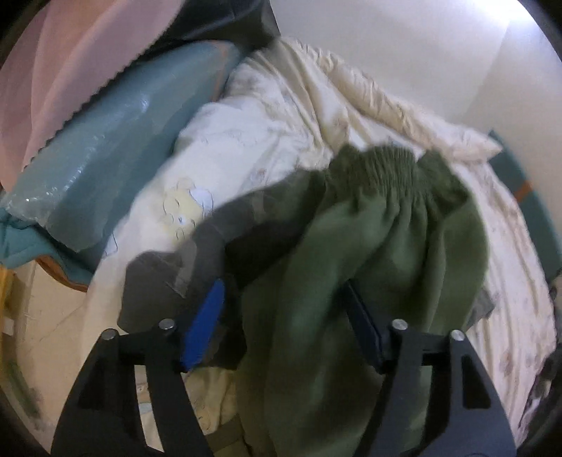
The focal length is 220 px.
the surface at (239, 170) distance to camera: 24.3 cm.
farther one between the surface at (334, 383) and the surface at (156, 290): The surface at (156, 290).
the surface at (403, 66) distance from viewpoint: 79.8 cm.
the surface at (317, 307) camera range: 9.6 cm.
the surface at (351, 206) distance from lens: 12.1 cm.
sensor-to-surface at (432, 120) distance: 63.0 cm.
